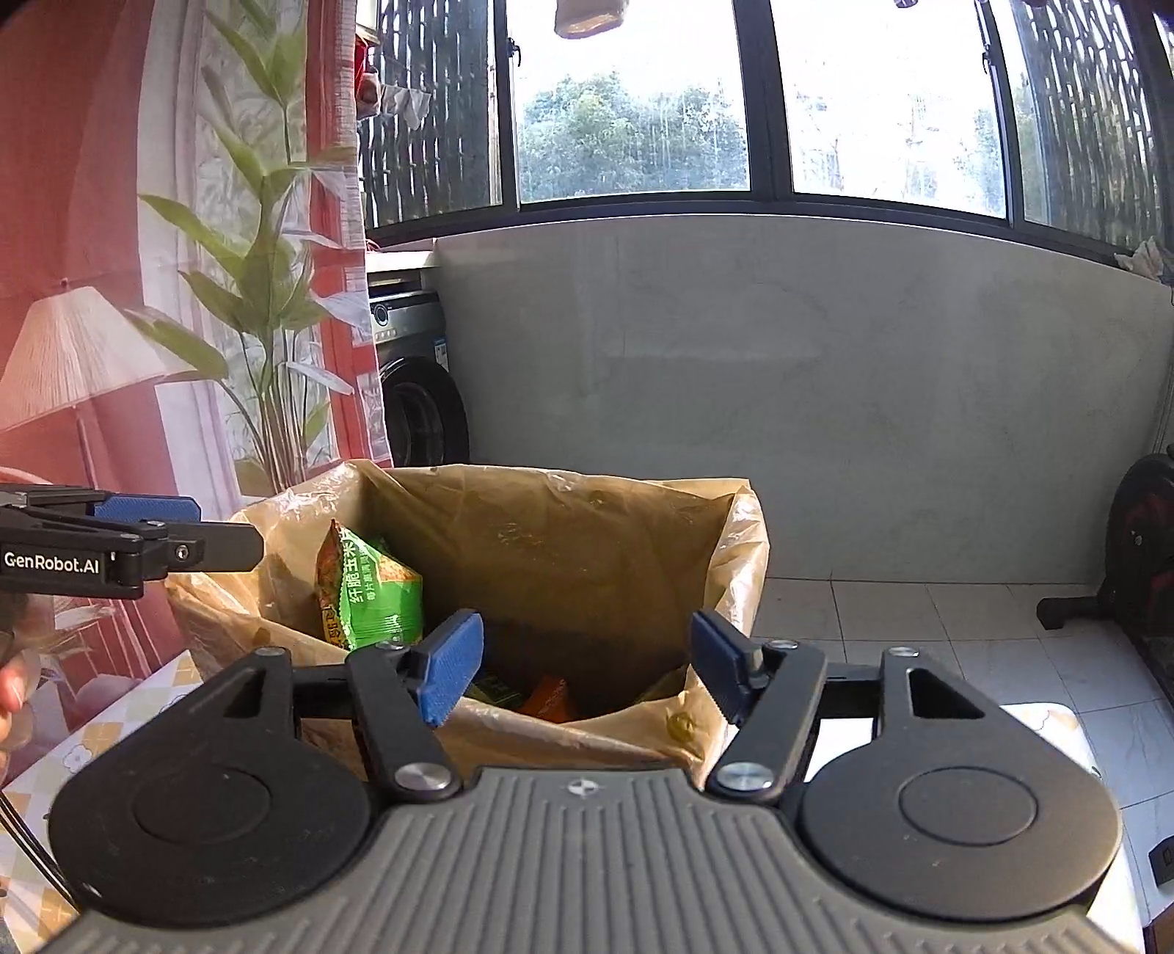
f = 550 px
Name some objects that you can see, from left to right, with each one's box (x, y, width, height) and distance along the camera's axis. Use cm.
green snack bag: [316, 520, 107, 131], 31.3 cm
washing machine: [369, 282, 101, 185], 133.8 cm
green snack bag: [466, 670, 59, 40], 36.6 cm
orange snack bag: [518, 675, 59, 49], 33.9 cm

